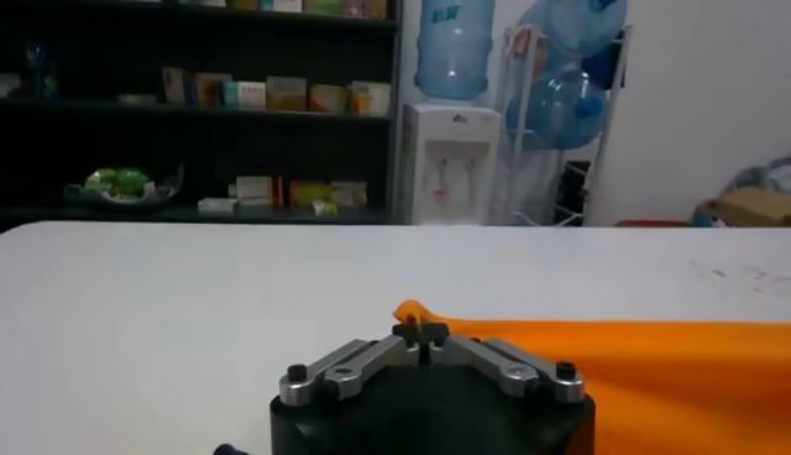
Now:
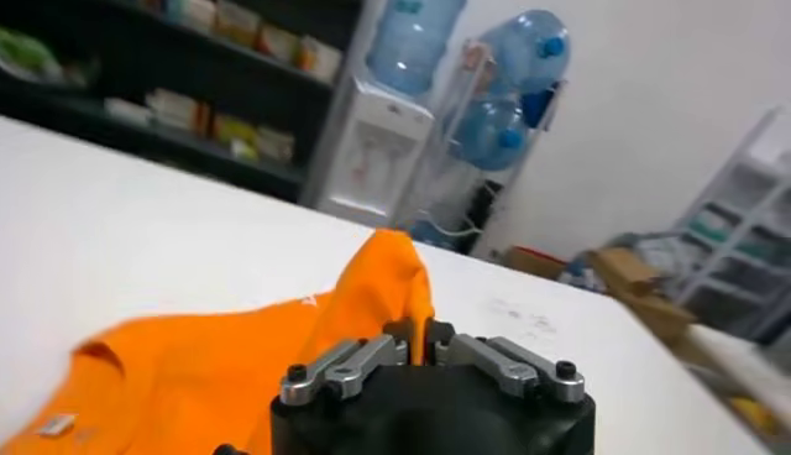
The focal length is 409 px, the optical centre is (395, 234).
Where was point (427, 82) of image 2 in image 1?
[482, 81]
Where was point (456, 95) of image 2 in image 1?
[513, 86]
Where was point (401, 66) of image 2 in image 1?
[452, 74]
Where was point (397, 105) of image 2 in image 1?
[460, 113]
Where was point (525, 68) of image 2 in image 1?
[578, 31]
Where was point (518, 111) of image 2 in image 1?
[586, 76]
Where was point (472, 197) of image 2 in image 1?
[558, 185]
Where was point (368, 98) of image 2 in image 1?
[430, 115]
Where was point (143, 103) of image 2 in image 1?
[228, 194]
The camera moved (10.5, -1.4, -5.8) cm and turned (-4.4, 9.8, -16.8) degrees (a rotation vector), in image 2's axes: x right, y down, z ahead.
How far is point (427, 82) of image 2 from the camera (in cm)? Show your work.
In image 1: (482, 81)
Lens distortion: small
With the camera's turn undone = (482, 81) rotated by (4.4, -9.8, 16.8) degrees = (458, 72)
Disparity in x = 458 - 427 = 31 px
Pixels from centre = 458 - 395 = 63 px
Depth = (focal length * move right - pixels from centre * move ahead) / disparity = (409 * 10.5 - 63 * (-5.8)) / 31 = (4294.5 - (-365.4)) / 31 = 4659.9 / 31 = 150.3 cm
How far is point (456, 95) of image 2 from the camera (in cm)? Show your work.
In image 1: (513, 86)
Lens distortion: small
With the camera's turn undone = (513, 86) rotated by (4.4, -9.8, 16.8) degrees = (484, 87)
Disparity in x = 484 - 456 = 28 px
Pixels from centre = 484 - 395 = 89 px
Depth = (focal length * move right - pixels from centre * move ahead) / disparity = (409 * 10.5 - 89 * (-5.8)) / 28 = (4294.5 - (-516.2)) / 28 = 4810.7 / 28 = 171.8 cm
